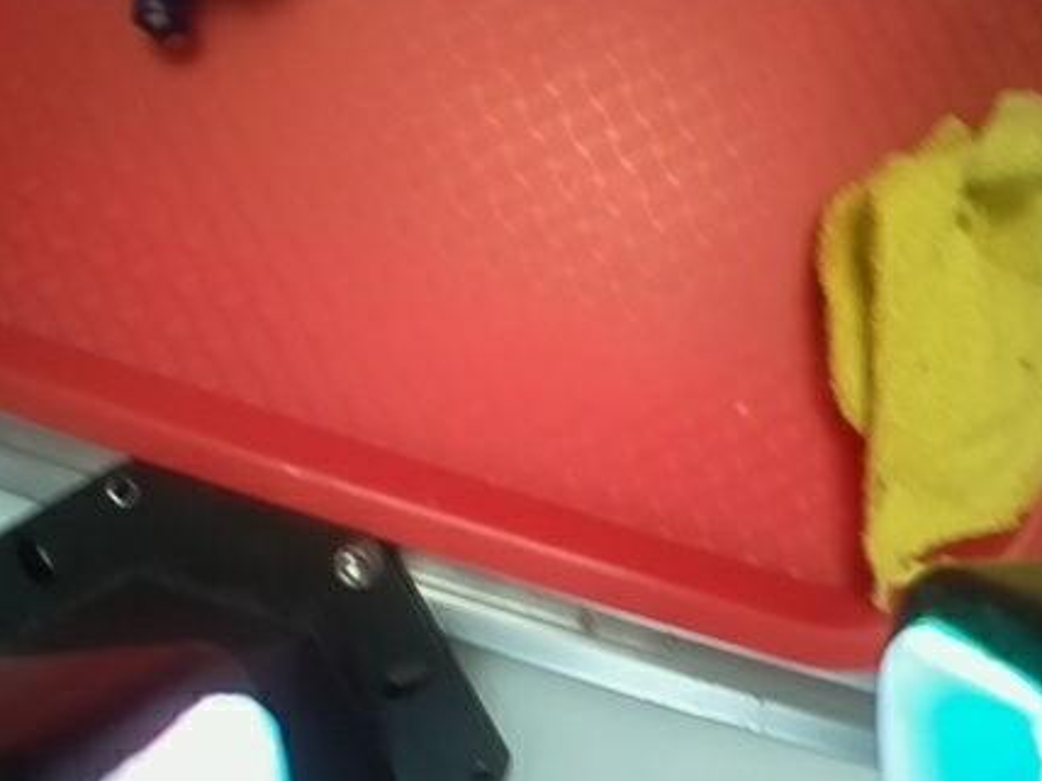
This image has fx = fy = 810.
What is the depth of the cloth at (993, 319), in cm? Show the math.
True size ≈ 10.8 cm
Edge pixels: (955, 119), (1031, 510)
Apparent size = √((1031 - 955)² + (510 - 119)²) = 398 px
Distance from the camera = focal length × true size / apparent size = 810 × 10.8 / 398 = 22.0 cm
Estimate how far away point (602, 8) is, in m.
0.21
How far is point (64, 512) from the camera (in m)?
0.20
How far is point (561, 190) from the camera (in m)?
0.21
